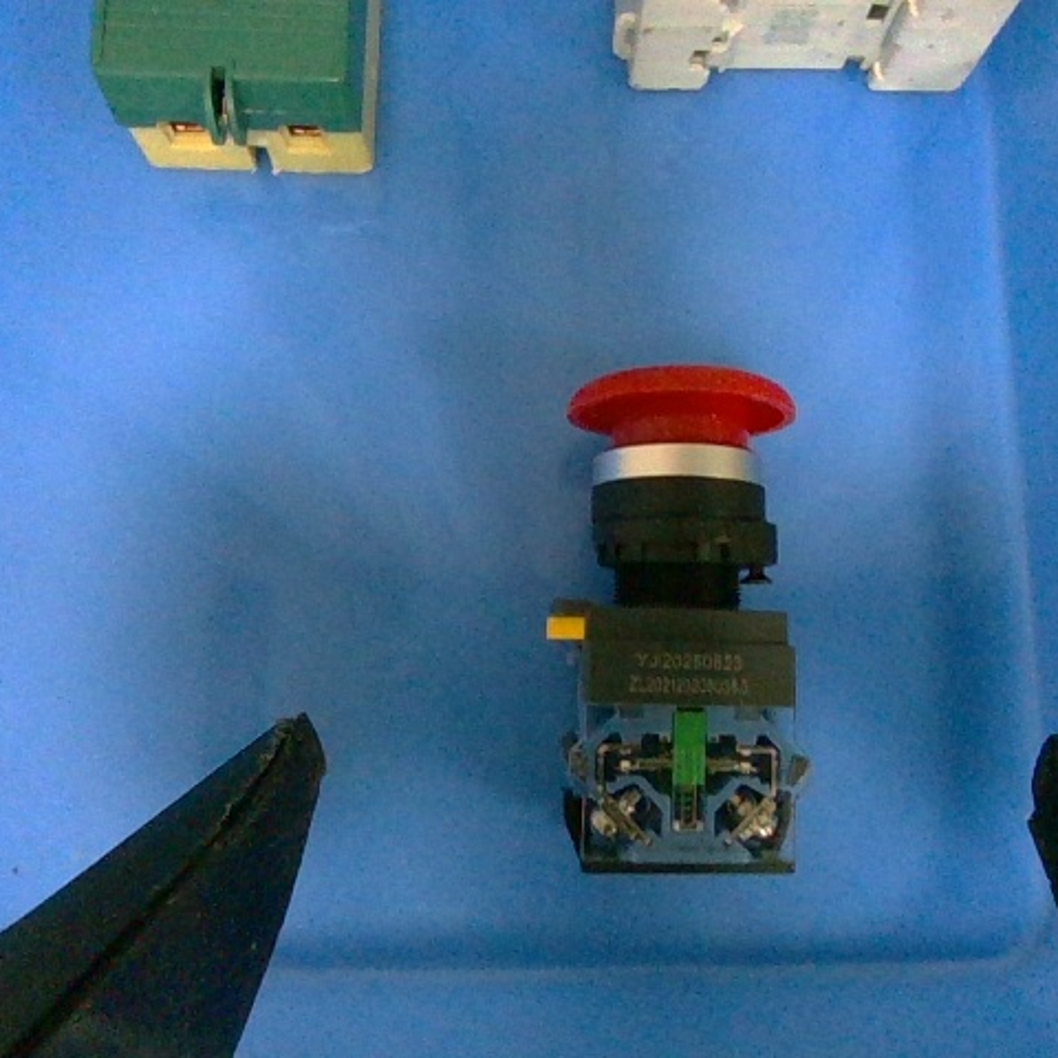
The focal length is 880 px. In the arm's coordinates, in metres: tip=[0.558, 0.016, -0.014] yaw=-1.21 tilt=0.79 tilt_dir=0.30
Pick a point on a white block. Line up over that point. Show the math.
White block: at (805, 34)
Spot straight below the gripper: (629, 737)
Error right in the picture ≈ 0.036 m
Error up in the picture ≈ 0.137 m
Picture right, in the arm's axes = (cos(yaw), sin(yaw)) = (cos(-1.21), sin(-1.21)) = (0.353, -0.936)
Picture up, in the arm's axes = (-sin(yaw), cos(yaw)) = (0.936, 0.353)
Move = error right * picture right + error up * picture up = 0.036 * (0.353, -0.936) + 0.137 * (0.936, 0.353) = (0.141, 0.015) m
New position = tip + move = (0.558, 0.016) + (0.141, 0.015) = (0.699, 0.031) m
Length of the move = sqrt(0.141^2 + 0.015^2) = 0.142 m
Lined up before the move (within 0.02 m)? 0.142 >= 0.02, so no
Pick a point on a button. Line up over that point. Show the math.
Button: at (679, 638)
Spot straight below the gripper: (629, 737)
Error right in the picture ≈ 0.007 m
Error up in the picture ≈ 0.015 m
Picture right, in the arm's axes = (cos(yaw), sin(yaw)) = (cos(-1.21), sin(-1.21)) = (0.353, -0.936)
Picture up, in the arm's axes = (-sin(yaw), cos(yaw)) = (0.936, 0.353)
Move = error right * picture right + error up * picture up = 0.007 * (0.353, -0.936) + 0.015 * (0.936, 0.353) = (0.017, -0.001) m
New position = tip + move = (0.558, 0.016) + (0.017, -0.001) = (0.575, 0.015) m
Length of the move = sqrt(0.017^2 + (-0.001)^2) = 0.017 m
Lined up before the move (within 0.02 m)? 0.017 < 0.02, so yes
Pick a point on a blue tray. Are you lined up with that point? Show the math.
Blue tray: at (146, 549)
Spot straight below the gripper: (629, 737)
Error right in the picture ≈ -0.085 m
Error up in the picture ≈ 0.033 m
Picture right, in the arm's axes = (cos(yaw), sin(yaw)) = (cos(-1.21), sin(-1.21)) = (0.353, -0.936)
Picture up, in the arm's axes = (-sin(yaw), cos(yaw)) = (0.936, 0.353)
Move = error right * picture right + error up * picture up = -0.085 * (0.353, -0.936) + 0.033 * (0.936, 0.353) = (0.001, 0.091) m
New position = tip + move = (0.558, 0.016) + (0.001, 0.091) = (0.559, 0.107) m
Length of the move = sqrt(0.001^2 + 0.091^2) = 0.091 m
Lined up (within 0.02 m)? 0.091 >= 0.02, so no
